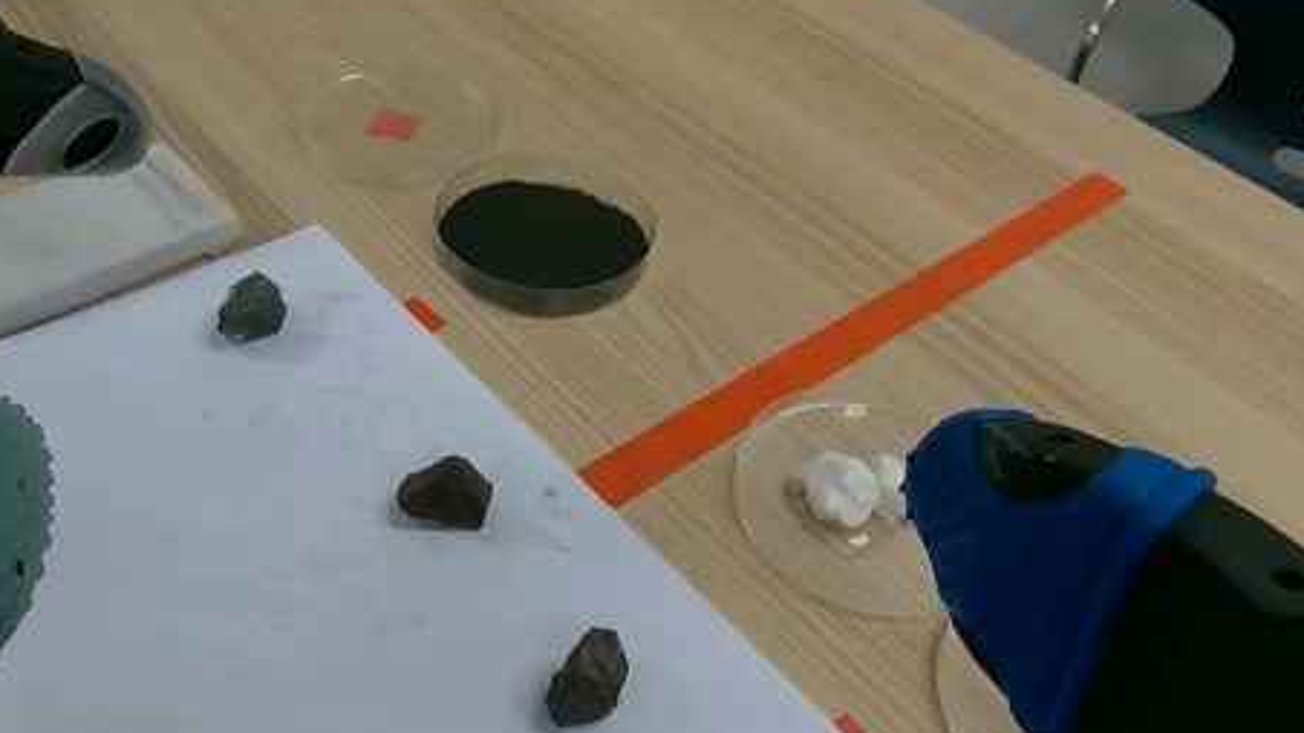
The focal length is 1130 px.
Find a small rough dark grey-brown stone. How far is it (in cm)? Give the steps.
Location: (587, 688)
Opposite edges: (559, 726), (619, 645)
Span in the image = √((619 − 559)² + (726 − 645)²) = 101 px
Actual span ≈ 2.8 cm
Distance = focal length × actual span ÷ span in the image = 1130 × 2.8 ÷ 101 = 31.3 cm
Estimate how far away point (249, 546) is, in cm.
34.7
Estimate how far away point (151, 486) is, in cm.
35.8
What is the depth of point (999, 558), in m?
0.101
